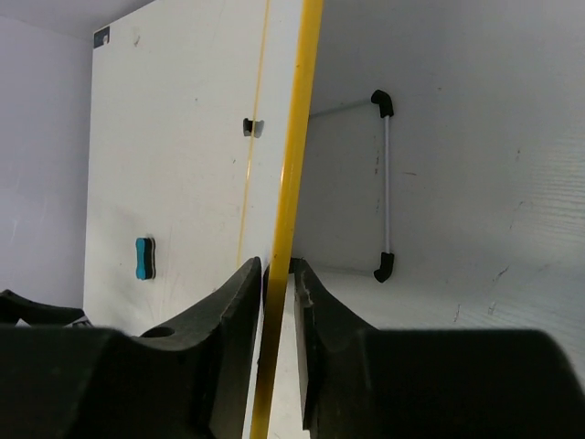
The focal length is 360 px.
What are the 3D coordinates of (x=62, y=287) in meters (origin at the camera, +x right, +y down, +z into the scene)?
(-0.613, 0.167, 0.943)

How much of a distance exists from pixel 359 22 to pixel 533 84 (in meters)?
0.159

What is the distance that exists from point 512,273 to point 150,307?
0.584 meters

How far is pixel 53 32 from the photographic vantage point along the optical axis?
0.819 metres

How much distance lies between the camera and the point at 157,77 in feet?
1.962

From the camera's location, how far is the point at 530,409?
29 mm

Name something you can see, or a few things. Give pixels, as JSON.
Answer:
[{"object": "wire stand", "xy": [386, 183]}]

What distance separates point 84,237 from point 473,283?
0.985 m

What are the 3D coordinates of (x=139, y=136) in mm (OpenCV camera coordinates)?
(-283, -162, 656)

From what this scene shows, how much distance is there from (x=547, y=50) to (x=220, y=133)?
35.7cm

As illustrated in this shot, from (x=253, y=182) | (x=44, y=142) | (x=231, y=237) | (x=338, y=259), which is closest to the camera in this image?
(x=338, y=259)

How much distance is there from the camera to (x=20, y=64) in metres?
0.792

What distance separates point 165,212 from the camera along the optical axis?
1.932 feet

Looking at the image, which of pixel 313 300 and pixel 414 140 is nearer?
pixel 313 300

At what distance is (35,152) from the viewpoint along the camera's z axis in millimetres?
843

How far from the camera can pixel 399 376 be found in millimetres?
31

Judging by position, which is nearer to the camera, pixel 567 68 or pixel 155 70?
pixel 567 68

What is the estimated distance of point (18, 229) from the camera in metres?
0.852
